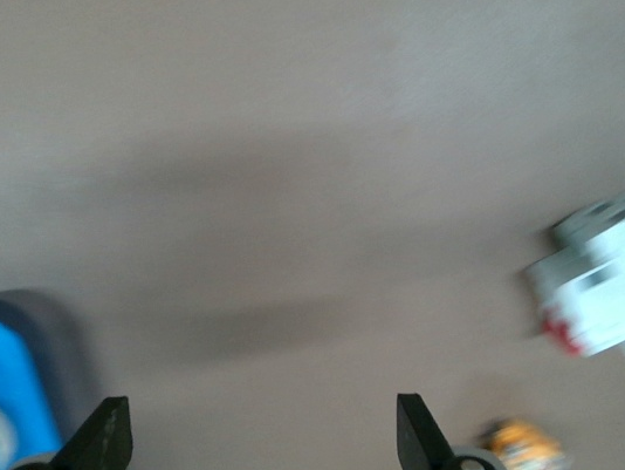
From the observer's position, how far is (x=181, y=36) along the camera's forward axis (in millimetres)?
240

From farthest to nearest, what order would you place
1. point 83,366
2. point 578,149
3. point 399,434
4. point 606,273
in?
point 83,366 > point 578,149 > point 606,273 > point 399,434

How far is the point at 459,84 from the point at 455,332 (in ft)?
0.472

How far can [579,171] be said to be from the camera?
0.844ft

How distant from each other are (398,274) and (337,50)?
13.0 cm

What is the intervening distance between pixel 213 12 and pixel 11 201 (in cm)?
16.1

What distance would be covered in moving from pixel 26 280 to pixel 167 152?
122 mm

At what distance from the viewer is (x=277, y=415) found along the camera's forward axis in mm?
293

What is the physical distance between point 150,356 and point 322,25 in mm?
221

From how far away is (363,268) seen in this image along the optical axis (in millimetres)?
270

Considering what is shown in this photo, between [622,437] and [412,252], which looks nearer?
[412,252]

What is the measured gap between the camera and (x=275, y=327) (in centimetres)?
27.8

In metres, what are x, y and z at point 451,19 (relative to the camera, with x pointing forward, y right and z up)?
(0.239, 0.072, 0.112)

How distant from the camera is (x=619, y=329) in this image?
0.791ft

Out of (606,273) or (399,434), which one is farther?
(606,273)

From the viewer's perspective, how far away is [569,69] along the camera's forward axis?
0.245 meters

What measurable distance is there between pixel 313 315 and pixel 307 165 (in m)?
0.091

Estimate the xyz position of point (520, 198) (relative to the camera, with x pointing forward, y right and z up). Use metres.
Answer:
(0.260, 0.117, 0.020)

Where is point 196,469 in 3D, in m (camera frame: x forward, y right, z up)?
(0.302, -0.079, -0.160)

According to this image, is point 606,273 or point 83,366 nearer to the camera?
point 606,273

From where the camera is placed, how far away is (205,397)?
290mm

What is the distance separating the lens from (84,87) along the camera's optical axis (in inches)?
9.68

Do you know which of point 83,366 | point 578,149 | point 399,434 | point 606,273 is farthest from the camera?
point 83,366
